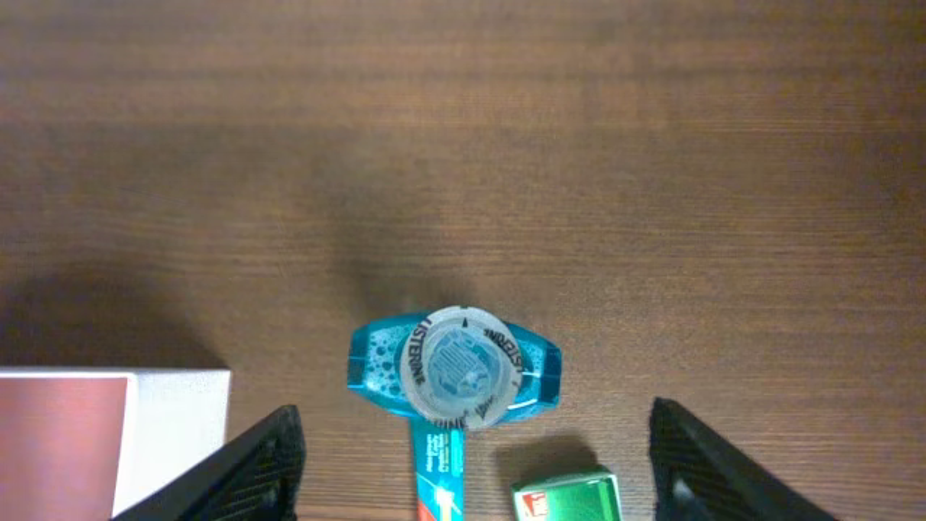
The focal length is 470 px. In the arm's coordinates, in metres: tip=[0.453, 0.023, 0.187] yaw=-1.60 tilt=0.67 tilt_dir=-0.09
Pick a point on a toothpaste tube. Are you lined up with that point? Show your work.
Toothpaste tube: pixel (433, 471)
Spot straight below the gripper: (454, 420)
Offset right in the image ≈ -0.006 m
Offset up in the image ≈ -0.043 m
Image right, in the arm's axes = (cos(yaw), sin(yaw)) = (cos(-1.60), sin(-1.60)) = (-0.029, -1.000)
Image up, in the arm's axes = (-sin(yaw), cos(yaw)) = (1.000, -0.029)
Move = offset right · image right + offset up · image up = -0.006 · (-0.029, -1.000) + (-0.043) · (1.000, -0.029) = (-0.043, 0.007) m
Target = tip + move = (0.453, 0.023) + (-0.043, 0.007) = (0.410, 0.030) m
Length of the move = √((-0.043)² + 0.007²) = 0.044 m
Lined up (within 0.02 m)? 0.044 ≥ 0.02, so no
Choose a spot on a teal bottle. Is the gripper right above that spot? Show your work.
Teal bottle: pixel (452, 368)
Spot straight below the gripper: (454, 420)
Offset right in the image ≈ -0.001 m
Offset up in the image ≈ 0.012 m
Image right, in the arm's axes = (cos(yaw), sin(yaw)) = (cos(-1.60), sin(-1.60)) = (-0.029, -1.000)
Image up, in the arm's axes = (-sin(yaw), cos(yaw)) = (1.000, -0.029)
Move = offset right · image right + offset up · image up = -0.001 · (-0.029, -1.000) + 0.012 · (1.000, -0.029) = (0.012, 0.001) m
Target = tip + move = (0.453, 0.023) + (0.012, 0.001) = (0.465, 0.024) m
Length of the move = √(0.012² + 0.001²) = 0.012 m
Lined up (within 0.02 m)? 0.012 < 0.02, so yes
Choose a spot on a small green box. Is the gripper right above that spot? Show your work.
Small green box: pixel (569, 498)
Spot straight below the gripper: (454, 420)
Offset right in the image ≈ 0.068 m
Offset up in the image ≈ -0.054 m
Image right, in the arm's axes = (cos(yaw), sin(yaw)) = (cos(-1.60), sin(-1.60)) = (-0.029, -1.000)
Image up, in the arm's axes = (-sin(yaw), cos(yaw)) = (1.000, -0.029)
Move = offset right · image right + offset up · image up = 0.068 · (-0.029, -1.000) + (-0.054) · (1.000, -0.029) = (-0.056, -0.066) m
Target = tip + move = (0.453, 0.023) + (-0.056, -0.066) = (0.397, -0.043) m
Length of the move = √((-0.056)² + (-0.066)²) = 0.087 m
Lined up (within 0.02 m)? 0.087 ≥ 0.02, so no
